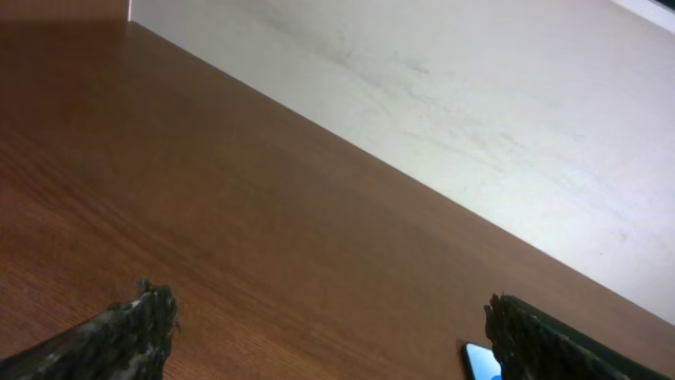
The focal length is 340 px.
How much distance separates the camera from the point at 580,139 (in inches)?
21.19

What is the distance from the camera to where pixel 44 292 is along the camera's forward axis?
0.738 feet

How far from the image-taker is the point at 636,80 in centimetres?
48.7

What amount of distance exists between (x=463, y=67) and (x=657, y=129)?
29.9 centimetres

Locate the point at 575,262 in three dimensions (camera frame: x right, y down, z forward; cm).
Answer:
(43.7, 13.2, 62.7)

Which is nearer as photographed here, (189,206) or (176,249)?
(176,249)

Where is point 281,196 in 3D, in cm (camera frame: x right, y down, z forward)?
(-7.1, 0.7, 42.2)

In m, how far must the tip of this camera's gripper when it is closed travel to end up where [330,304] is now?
0.241

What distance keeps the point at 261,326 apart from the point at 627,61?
0.593 m

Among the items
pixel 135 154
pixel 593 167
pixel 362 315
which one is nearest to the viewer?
pixel 362 315

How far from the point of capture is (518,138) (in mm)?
563

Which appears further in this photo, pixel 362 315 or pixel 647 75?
pixel 647 75

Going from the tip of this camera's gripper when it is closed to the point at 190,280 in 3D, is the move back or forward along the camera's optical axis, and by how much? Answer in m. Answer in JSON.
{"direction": "forward", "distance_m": 0.184}

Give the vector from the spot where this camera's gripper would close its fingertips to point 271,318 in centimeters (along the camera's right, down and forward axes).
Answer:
(-5.5, 7.2, 18.9)

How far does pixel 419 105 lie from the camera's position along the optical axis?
0.582 m

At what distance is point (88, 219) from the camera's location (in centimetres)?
28.1

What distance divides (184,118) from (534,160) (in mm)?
551

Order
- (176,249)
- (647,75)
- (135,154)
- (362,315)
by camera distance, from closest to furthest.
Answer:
(176,249) → (362,315) → (135,154) → (647,75)

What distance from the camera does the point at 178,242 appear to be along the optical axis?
303 millimetres

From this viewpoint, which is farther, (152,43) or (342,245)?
(152,43)

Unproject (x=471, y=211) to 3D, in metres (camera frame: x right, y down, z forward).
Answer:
(0.248, 0.039, 0.638)

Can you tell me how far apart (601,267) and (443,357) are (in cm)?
47.4

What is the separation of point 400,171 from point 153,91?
1.383 feet

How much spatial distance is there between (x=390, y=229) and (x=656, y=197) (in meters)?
0.448

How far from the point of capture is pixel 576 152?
21.57 inches

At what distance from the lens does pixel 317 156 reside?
1.779 ft

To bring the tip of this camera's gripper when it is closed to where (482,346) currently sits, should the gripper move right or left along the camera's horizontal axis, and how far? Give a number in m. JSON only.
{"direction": "right", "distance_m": 0.156}
